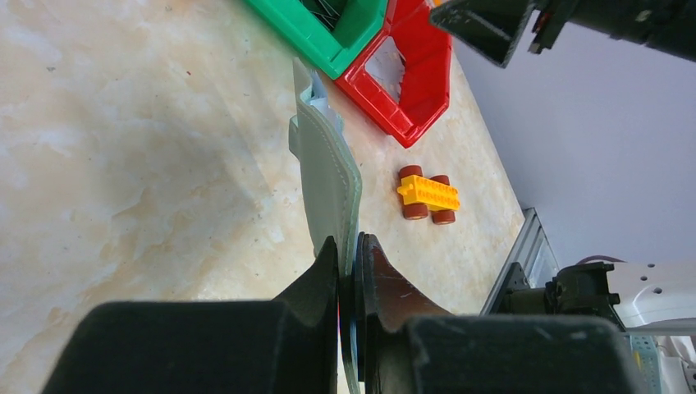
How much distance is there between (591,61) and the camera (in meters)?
0.625

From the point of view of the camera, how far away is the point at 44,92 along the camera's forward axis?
199 millimetres

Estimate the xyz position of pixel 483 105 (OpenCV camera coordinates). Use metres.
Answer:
(0.279, -0.197, 0.760)

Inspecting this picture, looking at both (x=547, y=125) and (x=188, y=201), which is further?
(x=547, y=125)

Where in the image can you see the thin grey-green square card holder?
(328, 176)

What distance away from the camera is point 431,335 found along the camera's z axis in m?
0.034

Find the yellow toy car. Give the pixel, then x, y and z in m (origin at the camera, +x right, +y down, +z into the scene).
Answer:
(428, 196), at (0.087, -0.001, 0.416)

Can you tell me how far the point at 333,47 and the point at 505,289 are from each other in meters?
0.447

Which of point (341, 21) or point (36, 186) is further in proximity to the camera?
point (341, 21)

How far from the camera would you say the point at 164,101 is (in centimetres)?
24.8

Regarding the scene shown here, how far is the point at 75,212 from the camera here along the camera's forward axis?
19.6cm

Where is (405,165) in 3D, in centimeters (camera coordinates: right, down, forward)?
(6.6, -4.0, 45.5)

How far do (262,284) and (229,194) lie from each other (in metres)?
0.072

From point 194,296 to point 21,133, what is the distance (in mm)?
130

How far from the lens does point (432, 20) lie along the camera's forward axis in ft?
0.998

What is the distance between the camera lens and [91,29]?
0.226m

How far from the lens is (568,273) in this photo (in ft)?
1.581

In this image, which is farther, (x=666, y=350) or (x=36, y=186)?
(x=666, y=350)
